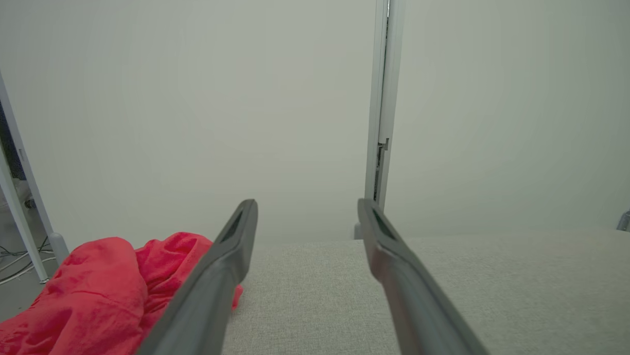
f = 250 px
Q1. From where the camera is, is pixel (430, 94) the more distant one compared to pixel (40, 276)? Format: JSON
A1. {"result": false}

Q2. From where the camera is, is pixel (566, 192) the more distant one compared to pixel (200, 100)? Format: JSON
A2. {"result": true}

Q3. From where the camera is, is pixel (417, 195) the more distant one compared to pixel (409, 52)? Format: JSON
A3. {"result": true}

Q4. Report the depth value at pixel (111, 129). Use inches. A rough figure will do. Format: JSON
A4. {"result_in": 25}

